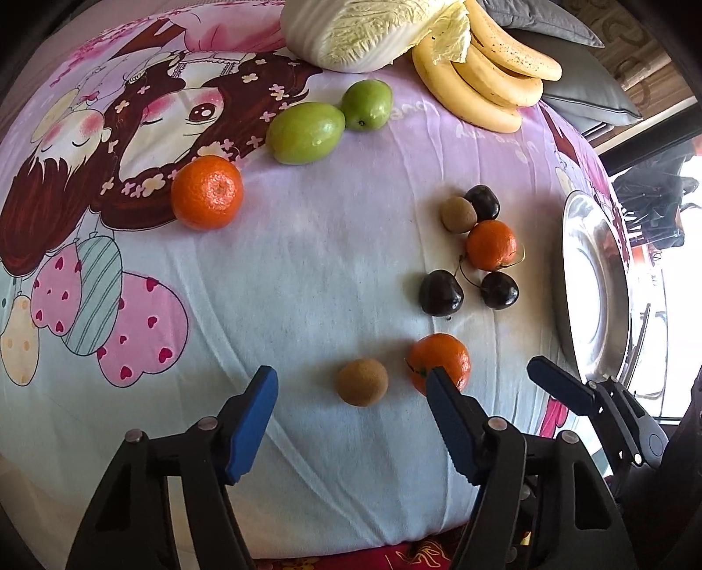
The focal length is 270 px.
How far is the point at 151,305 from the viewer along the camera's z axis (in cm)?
11.9

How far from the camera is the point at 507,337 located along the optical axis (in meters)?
0.18

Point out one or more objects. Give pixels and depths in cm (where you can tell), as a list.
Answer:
- cartoon-print cloth (306,262): 14.8 cm
- tangerine (440,361)
- small brown fruit (363,381): 12.9 cm

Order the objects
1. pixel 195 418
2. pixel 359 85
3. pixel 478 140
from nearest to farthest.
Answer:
pixel 195 418, pixel 359 85, pixel 478 140

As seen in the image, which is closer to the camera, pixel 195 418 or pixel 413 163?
pixel 195 418

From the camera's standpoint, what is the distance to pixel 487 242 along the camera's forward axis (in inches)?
6.30

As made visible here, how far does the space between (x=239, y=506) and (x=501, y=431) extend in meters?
0.15

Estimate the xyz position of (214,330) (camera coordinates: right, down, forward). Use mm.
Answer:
(-72, 16, 129)

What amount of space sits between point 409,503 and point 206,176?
229 mm

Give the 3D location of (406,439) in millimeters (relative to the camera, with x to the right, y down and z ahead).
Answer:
(35, 85, 148)

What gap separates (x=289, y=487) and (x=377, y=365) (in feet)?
0.29

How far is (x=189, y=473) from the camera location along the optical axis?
0.05 meters

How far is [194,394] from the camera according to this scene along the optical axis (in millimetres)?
120

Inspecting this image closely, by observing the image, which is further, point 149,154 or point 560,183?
point 560,183

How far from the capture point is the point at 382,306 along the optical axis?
6.15 inches

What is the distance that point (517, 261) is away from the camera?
7.59 inches

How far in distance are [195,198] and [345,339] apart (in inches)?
4.26

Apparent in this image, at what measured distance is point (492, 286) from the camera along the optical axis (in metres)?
0.17
